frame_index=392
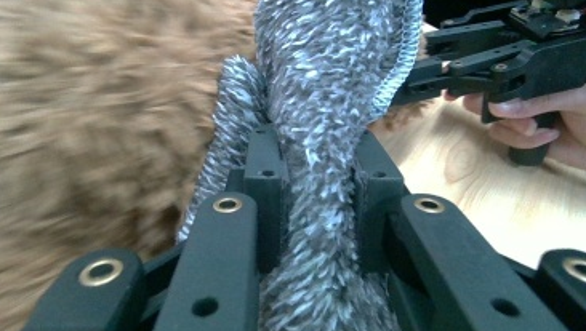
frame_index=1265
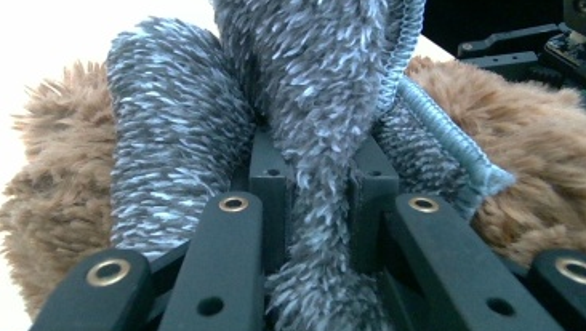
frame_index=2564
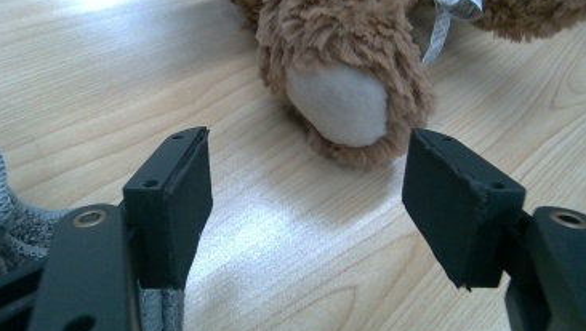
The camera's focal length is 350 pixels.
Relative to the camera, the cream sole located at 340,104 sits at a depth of fourteen centimetres.
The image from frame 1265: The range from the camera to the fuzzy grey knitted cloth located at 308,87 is nine centimetres.
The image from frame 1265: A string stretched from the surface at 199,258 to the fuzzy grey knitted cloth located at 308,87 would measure five centimetres.
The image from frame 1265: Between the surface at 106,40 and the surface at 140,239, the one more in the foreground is the surface at 140,239.
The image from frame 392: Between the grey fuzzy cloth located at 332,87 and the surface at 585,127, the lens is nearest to the grey fuzzy cloth located at 332,87.
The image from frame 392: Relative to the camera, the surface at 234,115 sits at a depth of twelve centimetres.
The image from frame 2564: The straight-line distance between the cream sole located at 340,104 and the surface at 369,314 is nine centimetres.
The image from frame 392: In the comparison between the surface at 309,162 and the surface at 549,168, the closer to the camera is the surface at 309,162.
